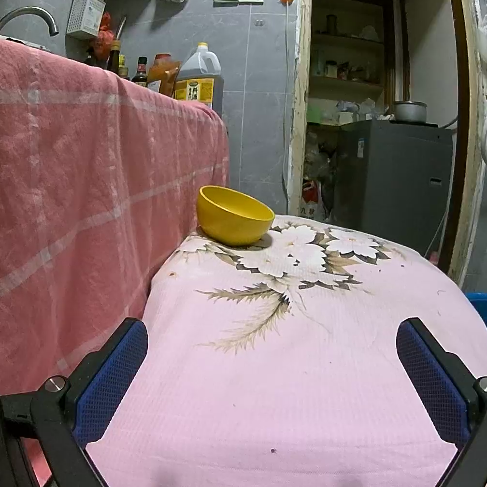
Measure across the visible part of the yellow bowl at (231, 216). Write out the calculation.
Physical span ≈ 12.2 cm
Edges: (196, 201), (264, 232)
Span in the image = sqrt((264 - 196)^2 + (232 - 201)^2) = 75 px
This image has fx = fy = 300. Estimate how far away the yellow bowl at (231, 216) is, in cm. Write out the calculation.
Distance = focal length * physical span / span in the image = 300 * 12.2 / 75 = 48.8 cm
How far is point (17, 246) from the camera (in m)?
0.131
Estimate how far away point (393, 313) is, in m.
0.336
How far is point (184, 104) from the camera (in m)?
0.439
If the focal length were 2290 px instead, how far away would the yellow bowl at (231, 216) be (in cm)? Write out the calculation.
Distance = focal length * physical span / span in the image = 2290 * 12.2 / 75 = 372.5 cm
